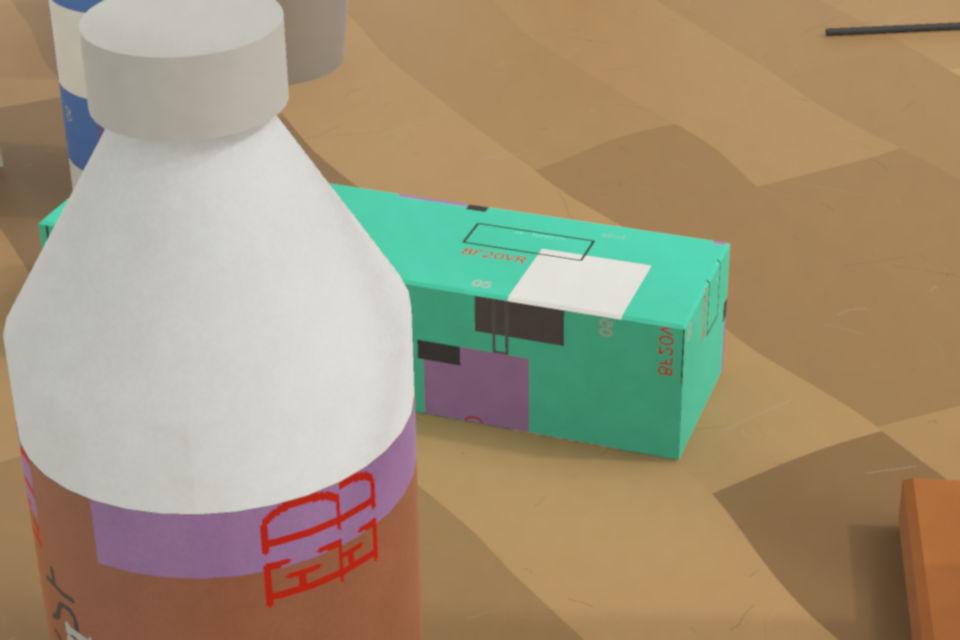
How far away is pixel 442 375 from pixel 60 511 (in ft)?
0.64

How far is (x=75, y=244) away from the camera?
0.971 ft

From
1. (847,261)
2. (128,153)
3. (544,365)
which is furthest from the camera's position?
(847,261)

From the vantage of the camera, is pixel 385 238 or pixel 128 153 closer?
pixel 128 153

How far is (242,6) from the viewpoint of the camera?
29.5 cm

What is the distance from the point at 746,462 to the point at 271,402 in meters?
0.21

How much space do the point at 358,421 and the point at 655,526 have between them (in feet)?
0.56

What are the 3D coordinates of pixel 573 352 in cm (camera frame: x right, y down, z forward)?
(2.3, 0.8, 47.6)

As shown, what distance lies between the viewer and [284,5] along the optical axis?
0.67m

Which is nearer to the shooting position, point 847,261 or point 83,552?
point 83,552

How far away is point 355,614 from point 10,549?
0.16 meters

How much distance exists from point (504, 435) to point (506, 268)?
0.04 m

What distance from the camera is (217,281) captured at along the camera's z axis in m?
0.29

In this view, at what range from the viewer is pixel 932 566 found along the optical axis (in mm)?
419

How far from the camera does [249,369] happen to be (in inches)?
11.39

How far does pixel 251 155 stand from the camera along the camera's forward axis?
0.29 m

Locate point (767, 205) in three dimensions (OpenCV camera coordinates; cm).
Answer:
(8.8, -3.5, 60.1)

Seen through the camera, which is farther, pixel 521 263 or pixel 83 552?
pixel 521 263

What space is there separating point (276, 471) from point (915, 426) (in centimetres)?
24.2

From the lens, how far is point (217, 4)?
0.971 ft

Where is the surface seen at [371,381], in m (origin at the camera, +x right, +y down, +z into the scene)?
(-0.017, 0.009, 0.301)

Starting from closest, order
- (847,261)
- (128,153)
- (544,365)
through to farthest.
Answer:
(128,153)
(544,365)
(847,261)

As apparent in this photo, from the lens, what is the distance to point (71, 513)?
11.97 inches
